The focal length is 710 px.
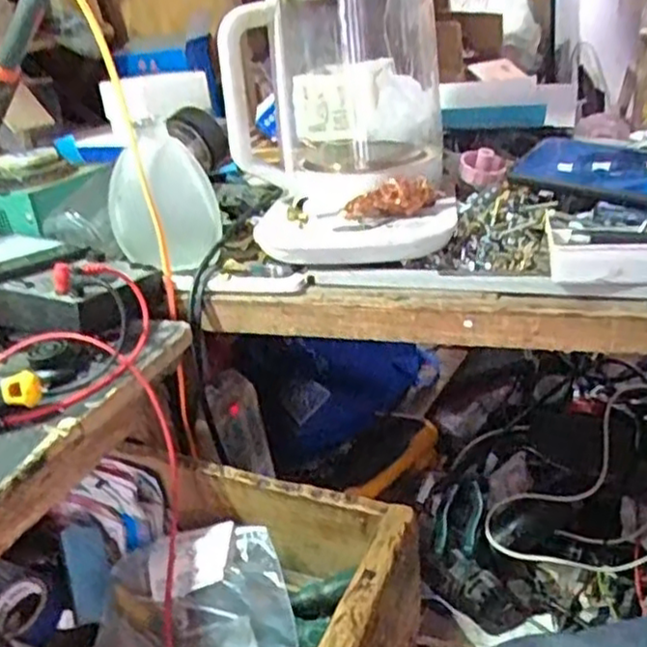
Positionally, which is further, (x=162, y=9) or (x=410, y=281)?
(x=162, y=9)

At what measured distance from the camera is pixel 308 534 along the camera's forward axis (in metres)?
0.512

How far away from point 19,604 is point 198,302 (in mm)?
259

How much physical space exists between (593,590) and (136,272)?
21.86 inches

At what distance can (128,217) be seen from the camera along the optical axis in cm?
60.6

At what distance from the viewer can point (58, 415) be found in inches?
18.41

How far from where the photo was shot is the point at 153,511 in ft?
1.784

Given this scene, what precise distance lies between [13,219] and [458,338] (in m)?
0.445

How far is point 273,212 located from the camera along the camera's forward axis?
2.051ft

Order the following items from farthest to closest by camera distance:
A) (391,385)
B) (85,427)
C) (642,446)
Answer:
(391,385)
(642,446)
(85,427)

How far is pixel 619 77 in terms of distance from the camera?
2.439 m

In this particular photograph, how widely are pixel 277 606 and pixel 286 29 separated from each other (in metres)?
0.457

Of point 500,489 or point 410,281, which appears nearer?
point 410,281

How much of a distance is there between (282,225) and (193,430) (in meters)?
0.192

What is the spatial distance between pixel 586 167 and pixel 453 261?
0.502 feet

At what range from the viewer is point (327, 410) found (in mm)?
885

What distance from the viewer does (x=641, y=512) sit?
0.741m

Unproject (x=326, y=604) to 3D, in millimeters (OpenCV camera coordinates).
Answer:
(2, 192, 485)

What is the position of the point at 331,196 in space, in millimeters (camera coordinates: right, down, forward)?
(7, -109, 610)

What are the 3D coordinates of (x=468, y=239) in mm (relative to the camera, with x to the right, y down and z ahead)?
(116, -67, 564)

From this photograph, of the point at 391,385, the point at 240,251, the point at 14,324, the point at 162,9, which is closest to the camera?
the point at 14,324

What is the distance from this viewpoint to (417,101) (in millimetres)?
684

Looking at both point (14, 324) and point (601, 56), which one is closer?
point (14, 324)
